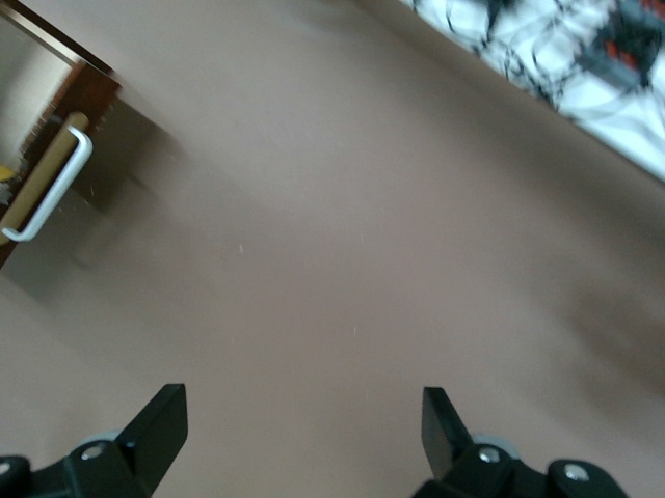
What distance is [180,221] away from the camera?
656 mm

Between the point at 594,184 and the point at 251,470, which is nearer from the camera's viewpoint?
the point at 594,184

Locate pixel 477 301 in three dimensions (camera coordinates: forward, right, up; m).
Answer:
(0.608, 0.216, -0.077)

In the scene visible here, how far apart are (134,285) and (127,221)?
10.8 centimetres

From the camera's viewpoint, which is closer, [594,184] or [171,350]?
[594,184]

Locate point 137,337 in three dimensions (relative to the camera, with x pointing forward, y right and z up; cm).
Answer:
(65.9, -32.5, -14.4)

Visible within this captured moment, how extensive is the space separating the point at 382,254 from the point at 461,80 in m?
0.296

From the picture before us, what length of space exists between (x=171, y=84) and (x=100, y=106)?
0.522 feet

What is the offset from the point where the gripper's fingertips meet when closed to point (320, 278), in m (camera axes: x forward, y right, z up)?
(0.468, -0.012, 0.016)

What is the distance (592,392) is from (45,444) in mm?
881

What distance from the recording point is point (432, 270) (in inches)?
24.25

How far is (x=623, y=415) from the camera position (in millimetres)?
585

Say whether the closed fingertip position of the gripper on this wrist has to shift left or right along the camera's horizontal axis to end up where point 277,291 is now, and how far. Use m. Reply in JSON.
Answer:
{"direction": "left", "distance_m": 0.080}

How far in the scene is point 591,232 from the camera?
1.953ft

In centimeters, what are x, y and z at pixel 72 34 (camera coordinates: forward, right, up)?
(68.0, -44.9, 36.9)

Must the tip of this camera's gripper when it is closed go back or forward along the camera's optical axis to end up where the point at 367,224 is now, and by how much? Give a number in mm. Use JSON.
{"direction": "forward", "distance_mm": 463}

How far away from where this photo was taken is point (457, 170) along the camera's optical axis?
0.616 metres

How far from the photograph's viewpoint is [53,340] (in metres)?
0.673

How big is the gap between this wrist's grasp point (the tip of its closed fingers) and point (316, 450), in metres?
0.529

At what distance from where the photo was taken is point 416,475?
0.612 metres

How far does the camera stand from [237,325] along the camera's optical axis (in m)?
0.643

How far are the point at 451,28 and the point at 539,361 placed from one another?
51.4 cm

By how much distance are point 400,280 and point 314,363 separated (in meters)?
0.187

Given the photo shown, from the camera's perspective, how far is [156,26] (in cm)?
66.7

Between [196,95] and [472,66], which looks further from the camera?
[196,95]
